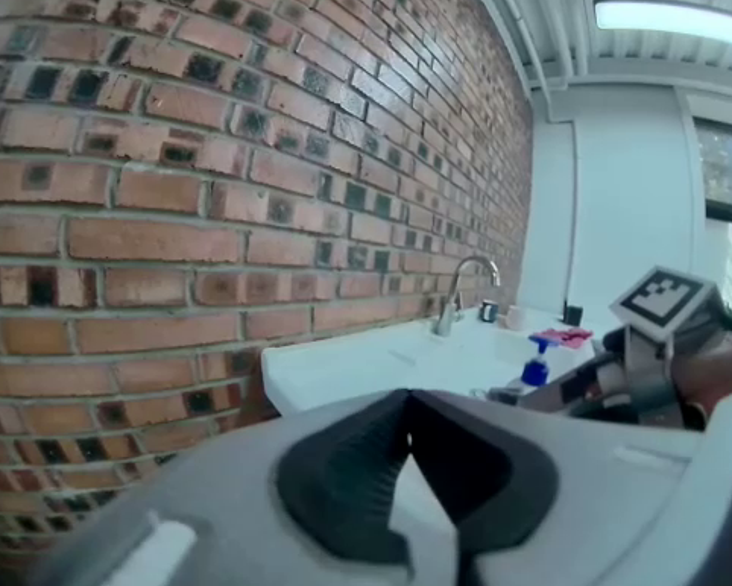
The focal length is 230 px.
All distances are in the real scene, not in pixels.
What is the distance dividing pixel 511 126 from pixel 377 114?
1092 millimetres

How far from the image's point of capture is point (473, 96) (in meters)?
0.626

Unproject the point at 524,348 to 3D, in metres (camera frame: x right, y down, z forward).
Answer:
(0.572, 0.213, 0.709)

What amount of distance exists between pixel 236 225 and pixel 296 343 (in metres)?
0.228

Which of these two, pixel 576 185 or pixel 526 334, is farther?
pixel 576 185

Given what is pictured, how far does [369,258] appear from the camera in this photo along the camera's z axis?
1.612 ft

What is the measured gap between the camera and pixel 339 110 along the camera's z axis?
0.353m

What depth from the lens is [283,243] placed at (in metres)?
0.361

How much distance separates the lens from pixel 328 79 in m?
0.319

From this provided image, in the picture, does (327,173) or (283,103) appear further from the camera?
(327,173)

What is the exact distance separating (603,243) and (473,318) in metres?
1.307

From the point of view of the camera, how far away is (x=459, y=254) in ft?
2.514

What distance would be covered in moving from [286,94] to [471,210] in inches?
27.99

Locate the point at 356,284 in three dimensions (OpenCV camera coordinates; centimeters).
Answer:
(-2.1, -1.8, 48.3)

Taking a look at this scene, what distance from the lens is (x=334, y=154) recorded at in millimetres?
375

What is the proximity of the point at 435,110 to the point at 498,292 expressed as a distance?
1040 mm

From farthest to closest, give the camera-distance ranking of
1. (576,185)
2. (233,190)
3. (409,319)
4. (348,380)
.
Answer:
(576,185) → (409,319) → (348,380) → (233,190)

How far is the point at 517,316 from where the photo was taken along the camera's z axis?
2.624ft

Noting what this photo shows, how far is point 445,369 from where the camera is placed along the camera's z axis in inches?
20.84

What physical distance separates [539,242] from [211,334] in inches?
77.22

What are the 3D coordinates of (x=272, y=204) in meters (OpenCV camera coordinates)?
(-0.147, -0.135, 0.333)

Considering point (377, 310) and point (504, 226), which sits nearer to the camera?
point (377, 310)

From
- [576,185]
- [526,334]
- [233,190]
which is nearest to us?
[233,190]
